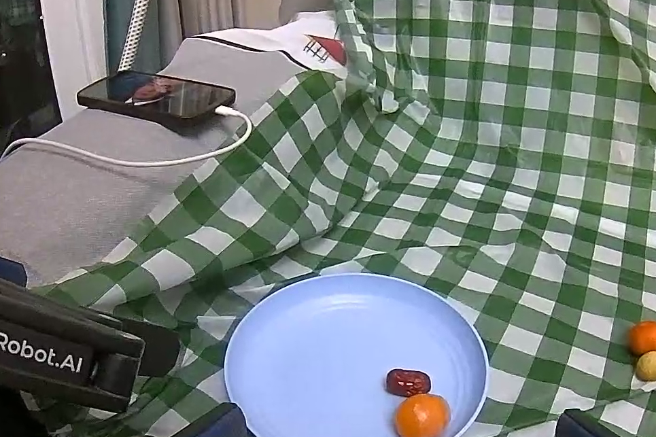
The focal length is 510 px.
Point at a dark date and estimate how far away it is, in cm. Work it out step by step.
Position in the image: (404, 381)
Opposite edges: (385, 382), (430, 382)
Span in the image = 430 − 385 = 45 px
True span ≈ 3.3 cm
Depth = focal length × true span ÷ span in the image = 510 × 3.3 ÷ 45 = 37.4 cm
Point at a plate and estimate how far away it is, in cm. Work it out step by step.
Position in the image: (309, 359)
Opposite edges: (224, 373), (487, 373)
Span in the image = 487 − 224 = 263 px
True span ≈ 19.7 cm
Depth = focal length × true span ÷ span in the image = 510 × 19.7 ÷ 263 = 38.2 cm
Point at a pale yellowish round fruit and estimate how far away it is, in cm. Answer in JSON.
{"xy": [652, 365], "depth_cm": 39.4}
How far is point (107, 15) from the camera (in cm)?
78.3
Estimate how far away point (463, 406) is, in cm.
36.4
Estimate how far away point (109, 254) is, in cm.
33.1
